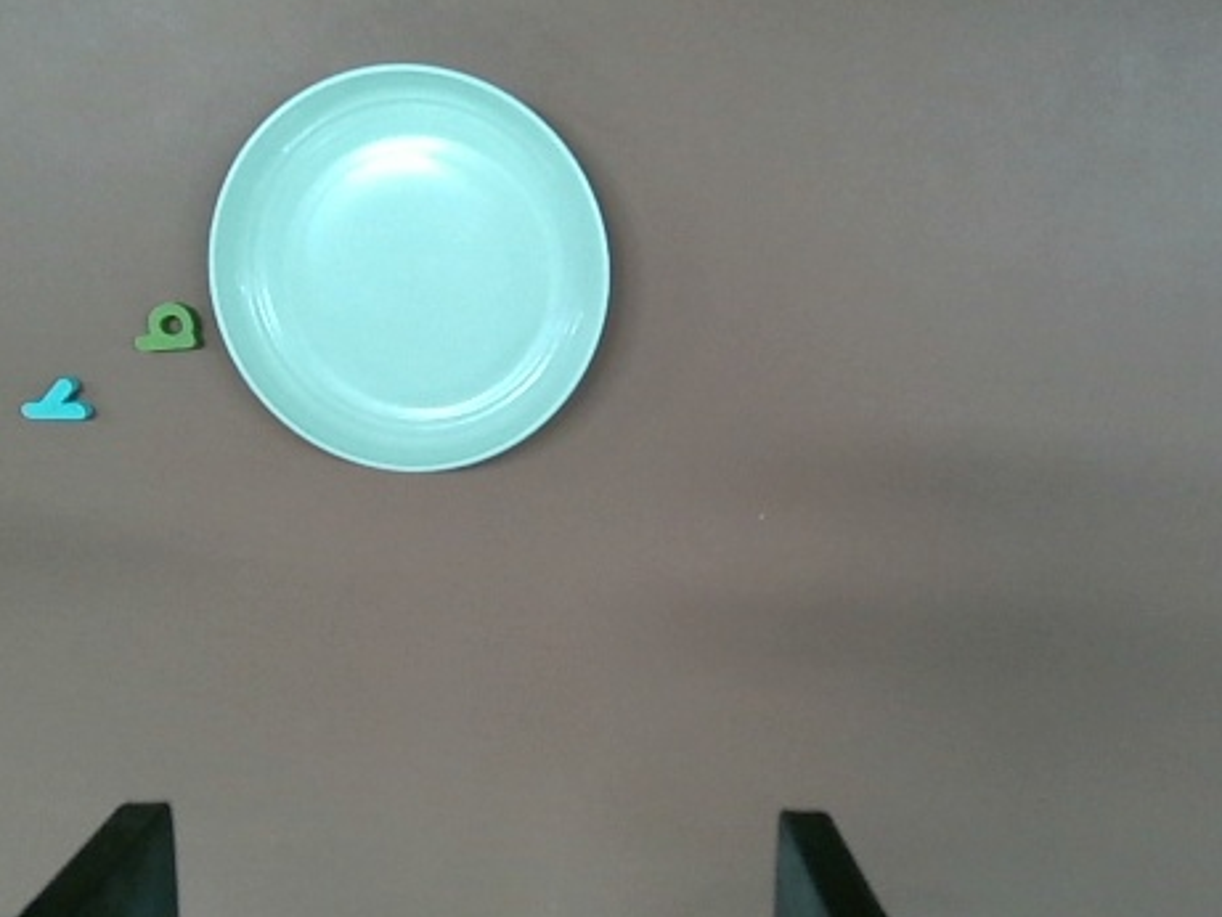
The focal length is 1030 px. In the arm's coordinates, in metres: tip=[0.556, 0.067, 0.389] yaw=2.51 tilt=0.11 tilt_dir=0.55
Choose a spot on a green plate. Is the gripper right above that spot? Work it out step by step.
Green plate: at (409, 266)
Spot straight below the gripper: (553, 420)
Gap right in the picture ≈ -0.074 m
Gap up in the picture ≈ 0.079 m
Picture right, in the arm's axes = (cos(yaw), sin(yaw)) = (cos(2.51), sin(2.51)) = (-0.807, 0.590)
Picture up, in the arm's axes = (-sin(yaw), cos(yaw)) = (-0.590, -0.807)
Move = gap right * picture right + gap up * picture up = -0.074 * (-0.807, 0.590) + 0.079 * (-0.590, -0.807) = (0.013, -0.107) m
New position = tip + move = (0.556, 0.067) + (0.013, -0.107) = (0.569, -0.040) m
Distance to move = sqrt(0.013^2 + (-0.107)^2) = 0.108 m
Lined up (within 0.02 m)? 0.108 >= 0.02, so no
